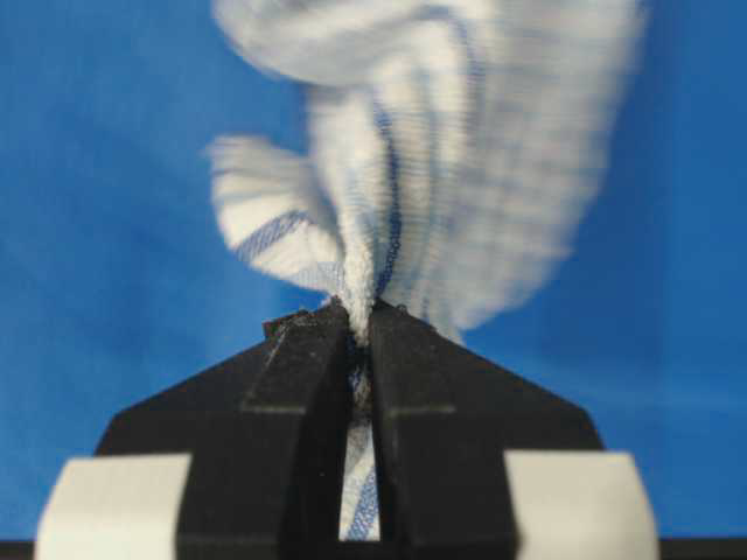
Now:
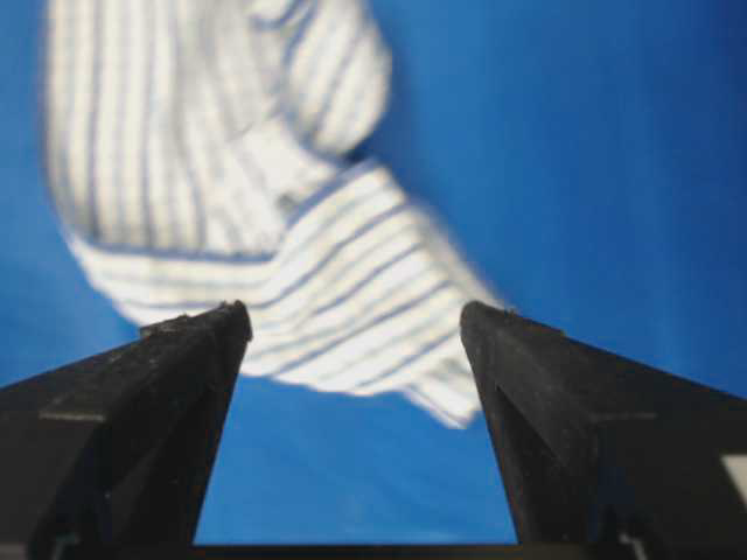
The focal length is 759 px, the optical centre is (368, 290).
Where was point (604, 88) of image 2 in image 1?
out of view
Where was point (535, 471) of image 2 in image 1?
on the gripper
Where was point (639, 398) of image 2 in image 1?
on the gripper
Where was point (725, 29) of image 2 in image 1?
out of view
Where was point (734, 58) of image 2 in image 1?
out of view
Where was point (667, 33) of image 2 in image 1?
out of view
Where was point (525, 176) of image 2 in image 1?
out of view
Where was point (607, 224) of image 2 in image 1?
out of view
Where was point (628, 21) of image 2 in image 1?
out of view
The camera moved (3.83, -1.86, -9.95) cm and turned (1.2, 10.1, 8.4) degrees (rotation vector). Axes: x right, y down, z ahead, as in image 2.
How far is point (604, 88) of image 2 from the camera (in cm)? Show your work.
In image 1: out of view, so can't triangulate
Depth by eye ≈ 45.3 cm
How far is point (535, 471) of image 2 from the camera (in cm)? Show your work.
In image 1: it moves with the camera, so can't triangulate
Depth by eye ≈ 12.7 cm
